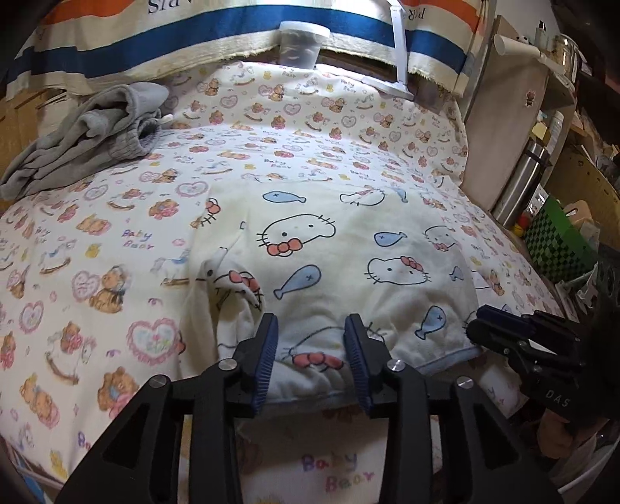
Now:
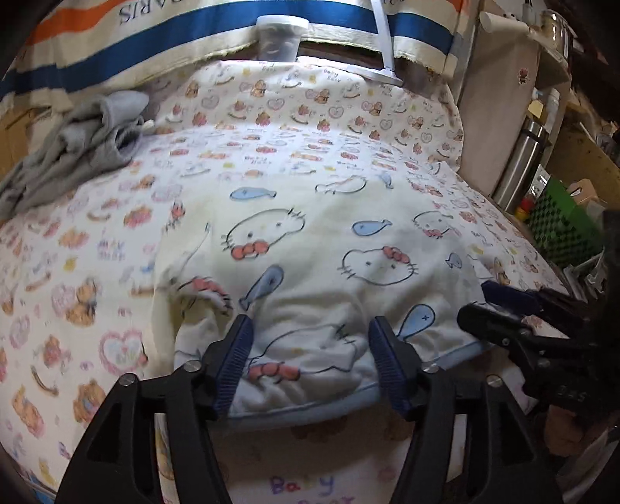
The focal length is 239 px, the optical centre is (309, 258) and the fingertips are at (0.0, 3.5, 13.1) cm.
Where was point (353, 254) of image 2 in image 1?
[376, 262]
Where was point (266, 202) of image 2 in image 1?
[298, 207]
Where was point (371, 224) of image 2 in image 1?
[389, 235]
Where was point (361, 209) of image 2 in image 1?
[381, 221]
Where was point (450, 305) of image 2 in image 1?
[455, 311]
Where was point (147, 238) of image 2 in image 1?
[176, 231]
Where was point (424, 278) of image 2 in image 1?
[436, 285]
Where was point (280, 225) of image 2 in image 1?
[312, 228]
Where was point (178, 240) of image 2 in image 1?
[214, 235]
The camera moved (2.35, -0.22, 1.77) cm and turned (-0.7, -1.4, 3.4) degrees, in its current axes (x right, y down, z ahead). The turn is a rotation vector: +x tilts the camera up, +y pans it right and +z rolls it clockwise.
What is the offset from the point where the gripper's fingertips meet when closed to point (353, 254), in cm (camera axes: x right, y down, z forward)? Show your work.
Same point in image 1: (376, 262)
Lens distortion: too large to triangulate
Estimated depth: about 14.3 cm
Right of the camera = (x - centre x) * depth / focal length = (353 - 309) * 14.3 / 239 = 2.6 cm
Down from the camera = (y - centre y) * depth / focal length = (254 - 258) * 14.3 / 239 = -0.2 cm
From the fingertips = (right, down, depth) - fingertips = (2.6, -0.2, 14.3) - (0.0, 3.5, 13.1) = (2.6, -3.7, 1.2) cm
Between the fingers? no
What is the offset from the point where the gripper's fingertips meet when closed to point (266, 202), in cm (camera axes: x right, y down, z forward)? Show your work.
Same point in image 1: (298, 207)
Lens distortion: small
Without the rotation = (298, 207) rotated by (0.7, 1.4, -3.4) degrees = (301, 205)
Shift in x = 301 - 266 = 35 px
Pixels from centre = 301 - 309 = -8 px
Depth = (focal length * move right - pixels from centre * move ahead) / shift = (239 * 2.35 - (-8) * 1.77) / 35 = (561.65 - (-14.16)) / 35 = 575.81 / 35 = 16.5 cm
Right of the camera = (x - centre x) * depth / focal length = (266 - 309) * 16.5 / 239 = -3.0 cm
Down from the camera = (y - centre y) * depth / focal length = (202 - 258) * 16.5 / 239 = -3.9 cm
From the fingertips = (right, down, depth) - fingertips = (-3.0, -3.9, 16.5) - (0.0, 3.5, 13.1) = (-3.0, -7.4, 3.4) cm
Between the fingers? no
